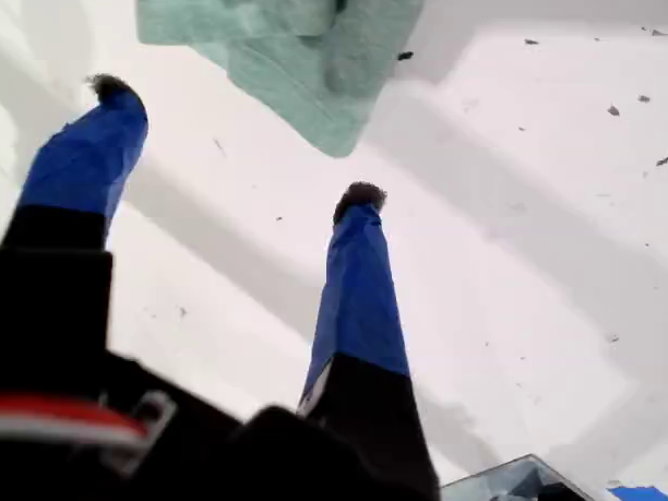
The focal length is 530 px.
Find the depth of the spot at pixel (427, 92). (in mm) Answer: 201mm.
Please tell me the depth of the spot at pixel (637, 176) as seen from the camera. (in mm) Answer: 190mm.
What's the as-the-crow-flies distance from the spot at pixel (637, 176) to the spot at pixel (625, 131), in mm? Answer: 18mm.
